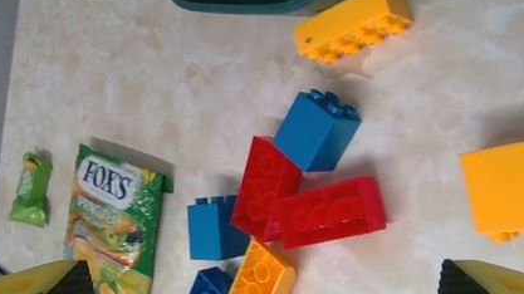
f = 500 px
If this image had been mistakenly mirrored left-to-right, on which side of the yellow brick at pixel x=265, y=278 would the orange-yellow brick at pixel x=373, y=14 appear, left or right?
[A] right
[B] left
[B]

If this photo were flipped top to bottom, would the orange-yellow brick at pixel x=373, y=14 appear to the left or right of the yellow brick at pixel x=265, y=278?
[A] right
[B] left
[A]

